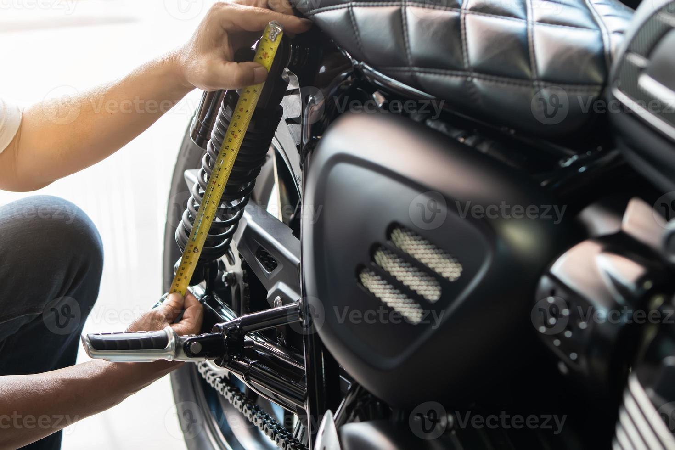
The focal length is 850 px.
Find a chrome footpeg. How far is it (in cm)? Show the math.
Position in the image: (153, 346)
Opposite edges: (84, 346), (223, 346)
Apparent size = 223 - 84 = 139 px
Physical size ≈ 15.4 cm
Distance = focal length * physical size / apparent size = 850 * 15.4 / 139 = 94.2 cm
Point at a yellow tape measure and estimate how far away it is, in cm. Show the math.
Position in the image: (225, 161)
Opposite edges: (177, 290), (276, 21)
Apparent size = sqrt((276 - 177)^2 + (290 - 21)^2) = 287 px
Physical size ≈ 32.6 cm
Distance = focal length * physical size / apparent size = 850 * 32.6 / 287 = 96.6 cm
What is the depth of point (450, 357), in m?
0.722
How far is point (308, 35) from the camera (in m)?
0.901
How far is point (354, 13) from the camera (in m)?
0.792
